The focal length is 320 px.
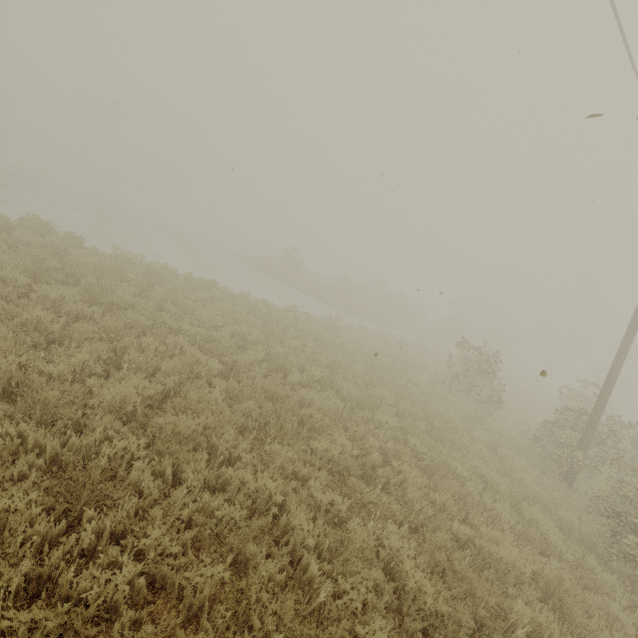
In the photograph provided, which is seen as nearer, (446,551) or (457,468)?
(446,551)

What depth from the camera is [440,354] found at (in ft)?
79.4

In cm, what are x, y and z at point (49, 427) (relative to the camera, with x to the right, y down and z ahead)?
(-352, 141, 417)

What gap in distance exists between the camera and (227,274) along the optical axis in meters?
21.0

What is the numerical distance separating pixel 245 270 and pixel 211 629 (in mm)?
23297

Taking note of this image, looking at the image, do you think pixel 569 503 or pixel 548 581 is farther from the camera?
pixel 569 503

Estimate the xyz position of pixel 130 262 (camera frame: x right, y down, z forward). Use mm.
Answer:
(-7143, -2130, 12062)

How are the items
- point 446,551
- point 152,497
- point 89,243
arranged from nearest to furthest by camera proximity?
point 152,497
point 446,551
point 89,243

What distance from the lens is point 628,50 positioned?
7.83 metres

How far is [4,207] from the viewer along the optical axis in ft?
45.4

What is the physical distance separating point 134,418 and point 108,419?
0.56 meters

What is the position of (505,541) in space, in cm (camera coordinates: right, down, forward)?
(323, 385, 551)

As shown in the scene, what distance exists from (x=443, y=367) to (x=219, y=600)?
18.2m

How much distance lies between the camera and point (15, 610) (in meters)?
2.61

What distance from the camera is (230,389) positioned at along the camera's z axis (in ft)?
22.0

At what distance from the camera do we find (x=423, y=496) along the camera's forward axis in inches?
257

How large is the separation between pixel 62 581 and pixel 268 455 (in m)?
3.14

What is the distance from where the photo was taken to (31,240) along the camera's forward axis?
1000 cm

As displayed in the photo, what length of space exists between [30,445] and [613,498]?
489 inches

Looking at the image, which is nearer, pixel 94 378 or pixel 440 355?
pixel 94 378

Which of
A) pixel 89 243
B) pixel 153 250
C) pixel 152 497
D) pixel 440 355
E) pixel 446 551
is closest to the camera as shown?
pixel 152 497
